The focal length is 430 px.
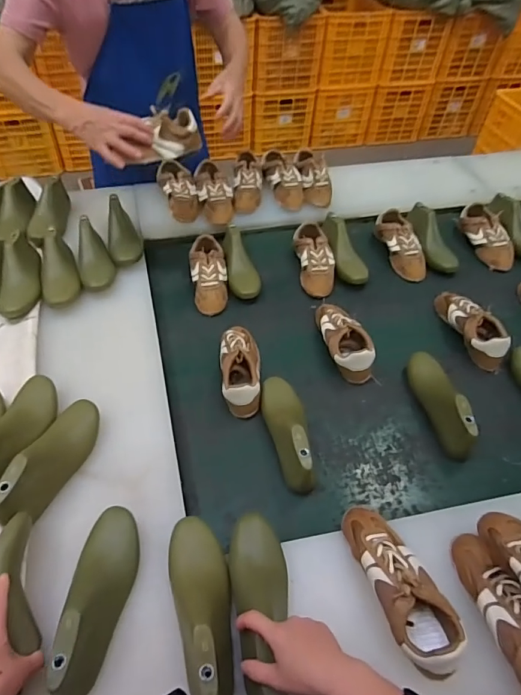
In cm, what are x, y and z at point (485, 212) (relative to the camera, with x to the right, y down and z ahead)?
(59.3, -34.7, 124.5)

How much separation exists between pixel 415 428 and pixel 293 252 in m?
0.572

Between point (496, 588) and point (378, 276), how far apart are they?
0.774m

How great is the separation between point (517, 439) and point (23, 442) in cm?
88.2

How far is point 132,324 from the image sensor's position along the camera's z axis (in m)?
0.918

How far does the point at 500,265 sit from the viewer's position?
46.25 inches

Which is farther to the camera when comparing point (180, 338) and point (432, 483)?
point (180, 338)

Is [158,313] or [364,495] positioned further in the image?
[158,313]

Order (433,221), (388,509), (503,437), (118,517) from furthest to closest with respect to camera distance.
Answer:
(433,221), (503,437), (388,509), (118,517)

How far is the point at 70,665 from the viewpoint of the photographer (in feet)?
1.417

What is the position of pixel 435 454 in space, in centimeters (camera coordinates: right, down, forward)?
(31.6, 19.8, 78.7)

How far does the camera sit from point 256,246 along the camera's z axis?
1195 mm

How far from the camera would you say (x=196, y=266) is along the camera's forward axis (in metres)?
1.045

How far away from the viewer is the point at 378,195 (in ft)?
5.272

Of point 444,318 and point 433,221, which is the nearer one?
point 444,318

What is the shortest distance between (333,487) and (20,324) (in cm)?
70.3

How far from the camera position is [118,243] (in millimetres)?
1050

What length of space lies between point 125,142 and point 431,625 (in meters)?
0.963

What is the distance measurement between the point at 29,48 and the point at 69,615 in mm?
1093

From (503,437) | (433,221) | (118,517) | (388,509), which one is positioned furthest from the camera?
(433,221)

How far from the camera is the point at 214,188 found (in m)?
1.205

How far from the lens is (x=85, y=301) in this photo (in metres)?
0.944

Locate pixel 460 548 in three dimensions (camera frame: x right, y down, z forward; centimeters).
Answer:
(28.4, 28.9, 60.2)
